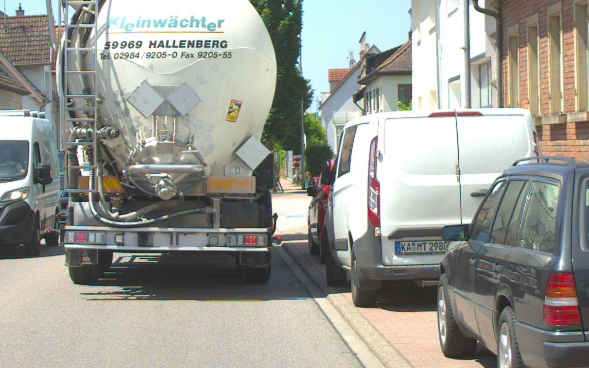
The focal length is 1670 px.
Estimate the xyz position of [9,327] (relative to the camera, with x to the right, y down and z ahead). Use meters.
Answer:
(-2.61, 1.31, 15.20)

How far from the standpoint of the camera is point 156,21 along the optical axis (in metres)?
18.0

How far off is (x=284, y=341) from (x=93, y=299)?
4.41 metres

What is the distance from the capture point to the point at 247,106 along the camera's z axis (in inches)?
720

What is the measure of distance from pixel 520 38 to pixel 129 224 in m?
14.3

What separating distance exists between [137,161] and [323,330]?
13.1 ft

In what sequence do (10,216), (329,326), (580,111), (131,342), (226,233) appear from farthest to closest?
(10,216)
(580,111)
(226,233)
(329,326)
(131,342)

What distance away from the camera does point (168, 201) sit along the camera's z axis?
20825 millimetres

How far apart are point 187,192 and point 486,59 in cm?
1380

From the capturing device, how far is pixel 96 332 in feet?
48.8

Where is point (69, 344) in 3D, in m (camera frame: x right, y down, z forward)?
(-1.88, 1.33, 13.85)

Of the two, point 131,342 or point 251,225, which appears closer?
point 131,342

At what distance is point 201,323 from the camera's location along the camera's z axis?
15.8 meters

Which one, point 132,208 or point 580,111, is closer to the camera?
point 132,208

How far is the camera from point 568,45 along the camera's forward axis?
2594 cm

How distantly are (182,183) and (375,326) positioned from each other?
3.55 meters

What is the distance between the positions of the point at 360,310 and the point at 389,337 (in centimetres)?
252

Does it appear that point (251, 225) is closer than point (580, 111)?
Yes

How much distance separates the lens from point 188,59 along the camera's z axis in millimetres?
17960

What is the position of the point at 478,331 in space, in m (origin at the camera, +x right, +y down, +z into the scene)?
(1.31, 1.05, 11.91)

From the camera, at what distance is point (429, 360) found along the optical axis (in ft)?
41.3

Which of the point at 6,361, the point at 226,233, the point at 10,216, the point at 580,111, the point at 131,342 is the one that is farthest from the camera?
the point at 10,216

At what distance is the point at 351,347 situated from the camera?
13.9 metres
